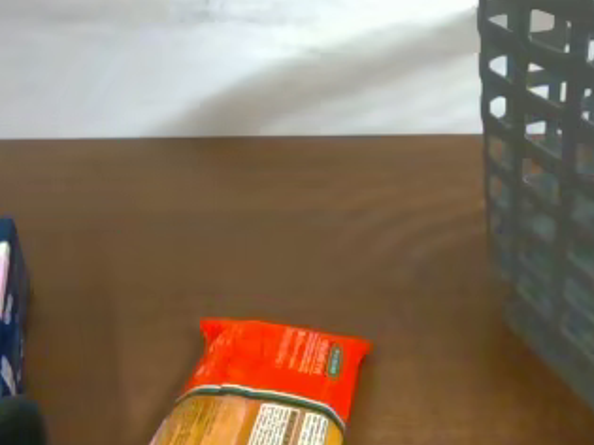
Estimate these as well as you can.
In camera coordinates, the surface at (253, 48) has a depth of 59.2cm.
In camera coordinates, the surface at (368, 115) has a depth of 61.4cm.
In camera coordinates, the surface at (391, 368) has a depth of 34.1cm.
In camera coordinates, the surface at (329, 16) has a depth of 56.8cm.
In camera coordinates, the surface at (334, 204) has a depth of 50.5cm.
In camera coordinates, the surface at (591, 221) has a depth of 24.3cm.
